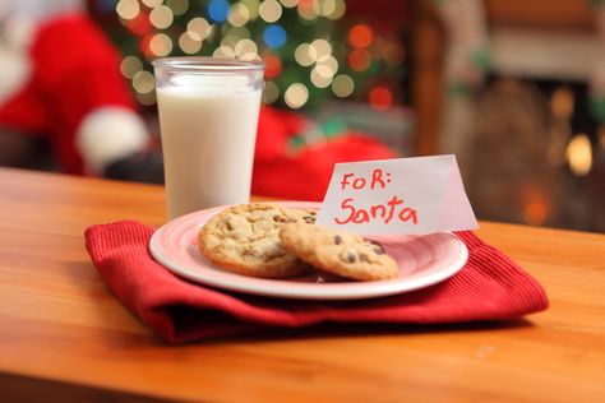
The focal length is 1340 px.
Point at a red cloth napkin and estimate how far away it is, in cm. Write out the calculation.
Position in the image: (254, 313)
Opposite edges: (109, 286), (545, 301)
Span in pixels = √((545 - 109)² + (301 - 286)²) = 436 px
Actual span ≈ 24.6 cm
Distance = focal length × actual span / span in pixels = 1340 × 24.6 / 436 = 75.6 cm
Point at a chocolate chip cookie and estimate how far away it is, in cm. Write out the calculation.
Position in the image: (338, 251)
Opposite edges: (280, 232), (398, 272)
Span in pixels = √((398 - 280)² + (272 - 232)²) = 125 px
Actual span ≈ 7.0 cm
Distance = focal length × actual span / span in pixels = 1340 × 7.0 / 125 = 75.0 cm
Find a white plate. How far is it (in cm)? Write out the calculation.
Position in the image: (405, 250)
Opposite edges: (149, 250), (461, 268)
Span in pixels = √((461 - 149)² + (268 - 250)²) = 313 px
Actual span ≈ 18.5 cm
Distance = focal length × actual span / span in pixels = 1340 × 18.5 / 313 = 79.2 cm
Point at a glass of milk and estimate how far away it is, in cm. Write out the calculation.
Position in the image: (207, 129)
Opposite edges: (203, 208), (211, 58)
Span in pixels = √((211 - 203)² + (208 - 58)²) = 150 px
Actual span ≈ 10.4 cm
Distance = focal length × actual span / span in pixels = 1340 × 10.4 / 150 = 92.9 cm
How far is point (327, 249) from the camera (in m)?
0.75
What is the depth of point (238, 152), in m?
0.94
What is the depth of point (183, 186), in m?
0.94
